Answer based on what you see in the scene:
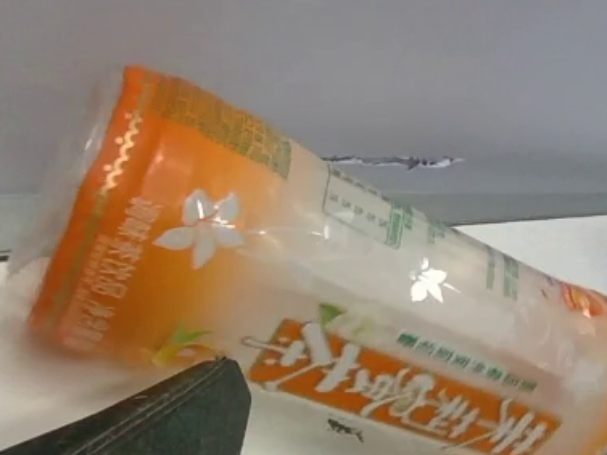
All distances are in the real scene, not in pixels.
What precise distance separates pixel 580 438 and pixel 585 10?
204 millimetres

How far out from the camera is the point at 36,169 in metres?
0.220

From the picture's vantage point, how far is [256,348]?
0.526ft

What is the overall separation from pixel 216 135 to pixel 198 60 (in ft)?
0.237

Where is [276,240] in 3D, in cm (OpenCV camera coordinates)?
(-0.5, 0.3, 15.4)

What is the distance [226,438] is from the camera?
0.143 m

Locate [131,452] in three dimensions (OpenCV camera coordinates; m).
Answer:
(-0.024, 0.033, 0.106)

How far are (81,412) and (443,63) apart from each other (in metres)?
0.188

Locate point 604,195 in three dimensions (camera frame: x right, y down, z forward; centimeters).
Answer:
(22.3, -2.6, 49.4)

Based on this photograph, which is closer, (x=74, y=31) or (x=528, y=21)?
(x=74, y=31)

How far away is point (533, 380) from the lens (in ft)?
0.569

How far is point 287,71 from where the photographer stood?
0.243 meters

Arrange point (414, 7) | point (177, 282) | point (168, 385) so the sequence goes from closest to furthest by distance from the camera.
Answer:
1. point (168, 385)
2. point (177, 282)
3. point (414, 7)

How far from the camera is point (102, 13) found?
195 mm

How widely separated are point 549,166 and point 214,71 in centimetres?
25.6

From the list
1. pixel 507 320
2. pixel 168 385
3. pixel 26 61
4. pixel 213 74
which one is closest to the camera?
pixel 168 385

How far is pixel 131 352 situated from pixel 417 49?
163mm

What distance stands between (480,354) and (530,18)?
176 millimetres

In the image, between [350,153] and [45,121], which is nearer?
[45,121]

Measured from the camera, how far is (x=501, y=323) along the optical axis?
17.1 cm

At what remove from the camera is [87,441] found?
102mm

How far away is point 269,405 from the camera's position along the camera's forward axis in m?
0.195
